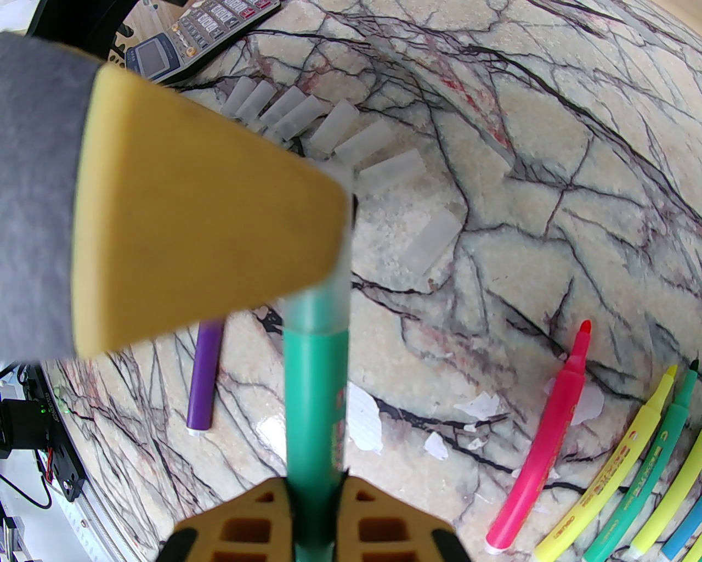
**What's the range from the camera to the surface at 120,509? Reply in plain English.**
It's roughly 0.256 metres from the lens.

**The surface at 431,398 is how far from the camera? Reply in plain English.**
The surface at 431,398 sits about 0.171 metres away.

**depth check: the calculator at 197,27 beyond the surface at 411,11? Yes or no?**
Yes.

